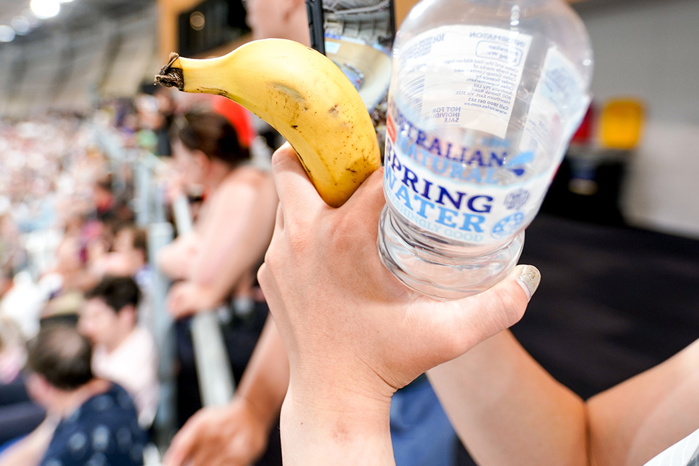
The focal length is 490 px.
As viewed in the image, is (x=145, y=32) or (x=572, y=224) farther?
(x=145, y=32)

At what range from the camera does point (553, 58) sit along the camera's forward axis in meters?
0.50

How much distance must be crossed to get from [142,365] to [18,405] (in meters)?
1.29

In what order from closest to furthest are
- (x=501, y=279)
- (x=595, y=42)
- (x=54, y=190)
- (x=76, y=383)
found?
1. (x=501, y=279)
2. (x=76, y=383)
3. (x=595, y=42)
4. (x=54, y=190)

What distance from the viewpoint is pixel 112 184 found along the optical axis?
20.0ft

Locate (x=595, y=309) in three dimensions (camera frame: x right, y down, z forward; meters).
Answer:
(1.61, 0.45, 3.53)

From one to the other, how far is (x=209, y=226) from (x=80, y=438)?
0.86 meters

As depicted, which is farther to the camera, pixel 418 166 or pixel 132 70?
pixel 132 70

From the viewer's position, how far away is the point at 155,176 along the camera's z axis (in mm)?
4299

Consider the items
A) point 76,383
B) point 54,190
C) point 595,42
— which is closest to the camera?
point 76,383

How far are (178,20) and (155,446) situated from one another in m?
12.6

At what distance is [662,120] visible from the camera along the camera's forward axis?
5.14m

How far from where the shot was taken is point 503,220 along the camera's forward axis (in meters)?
0.50

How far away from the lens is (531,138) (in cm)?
51

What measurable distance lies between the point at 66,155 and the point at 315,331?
1224cm

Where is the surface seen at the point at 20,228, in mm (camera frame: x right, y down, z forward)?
(-5083, -112, 7233)

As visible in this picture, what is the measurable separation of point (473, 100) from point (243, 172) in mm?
1656

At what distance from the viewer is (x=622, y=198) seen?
5593 millimetres

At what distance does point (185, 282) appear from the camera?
2119mm

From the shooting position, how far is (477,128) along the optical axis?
0.51 meters

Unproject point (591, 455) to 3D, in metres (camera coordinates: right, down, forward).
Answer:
(0.36, 0.33, 0.85)

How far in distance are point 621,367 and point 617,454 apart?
232 centimetres
